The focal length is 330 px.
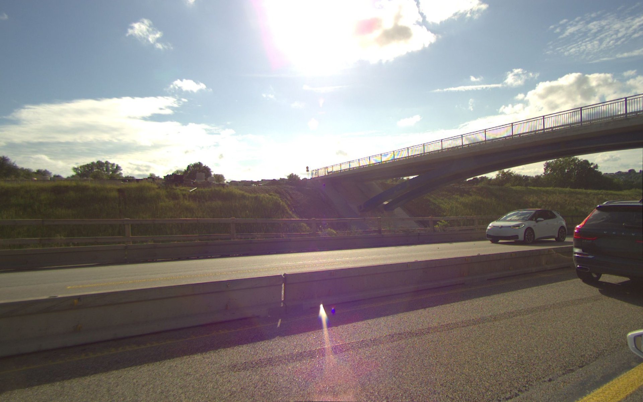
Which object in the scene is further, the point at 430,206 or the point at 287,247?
the point at 430,206

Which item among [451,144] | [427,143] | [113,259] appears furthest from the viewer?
[427,143]

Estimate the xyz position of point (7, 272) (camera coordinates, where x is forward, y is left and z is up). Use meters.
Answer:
(7.50, 7.20, -1.50)

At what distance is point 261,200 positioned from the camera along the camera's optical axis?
4675 cm

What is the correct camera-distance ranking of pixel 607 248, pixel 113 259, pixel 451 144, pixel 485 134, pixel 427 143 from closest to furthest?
pixel 607 248
pixel 113 259
pixel 485 134
pixel 451 144
pixel 427 143

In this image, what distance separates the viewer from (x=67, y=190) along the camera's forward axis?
39063 mm

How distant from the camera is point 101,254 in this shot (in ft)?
30.9

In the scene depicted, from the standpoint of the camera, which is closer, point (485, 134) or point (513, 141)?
point (513, 141)

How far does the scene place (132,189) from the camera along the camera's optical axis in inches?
1646

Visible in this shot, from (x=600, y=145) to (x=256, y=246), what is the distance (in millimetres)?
31981

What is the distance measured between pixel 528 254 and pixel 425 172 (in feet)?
109

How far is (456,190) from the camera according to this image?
7220 cm

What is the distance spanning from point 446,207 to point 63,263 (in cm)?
6136

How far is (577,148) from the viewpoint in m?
30.2

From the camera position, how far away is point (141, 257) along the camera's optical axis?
9.85 m

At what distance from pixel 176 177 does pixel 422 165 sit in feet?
114

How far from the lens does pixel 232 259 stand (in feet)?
29.2

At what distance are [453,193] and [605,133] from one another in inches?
1820

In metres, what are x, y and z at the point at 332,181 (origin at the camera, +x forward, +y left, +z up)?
(59.17, -1.43, 3.76)

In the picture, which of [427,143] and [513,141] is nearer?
[513,141]

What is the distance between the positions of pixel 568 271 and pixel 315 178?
53.3 m

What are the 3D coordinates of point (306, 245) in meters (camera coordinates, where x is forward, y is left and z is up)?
(12.64, 0.65, -1.54)

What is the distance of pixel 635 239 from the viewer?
496 centimetres
